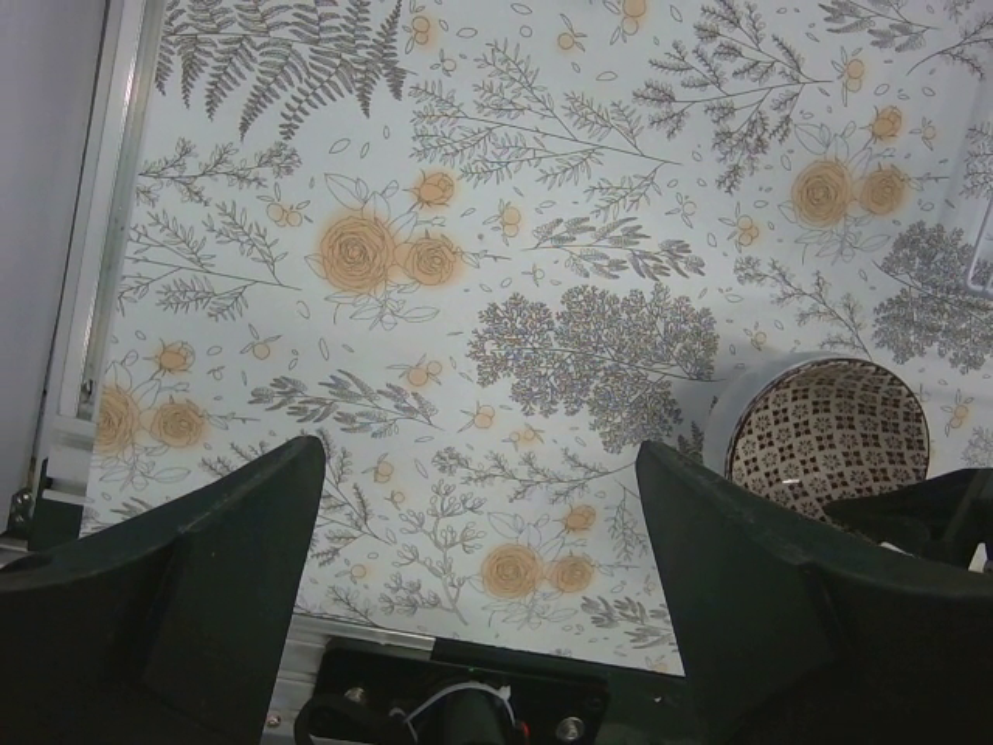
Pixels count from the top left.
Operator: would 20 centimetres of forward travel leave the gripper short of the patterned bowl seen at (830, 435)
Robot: no
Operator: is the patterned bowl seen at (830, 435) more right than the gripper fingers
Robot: yes
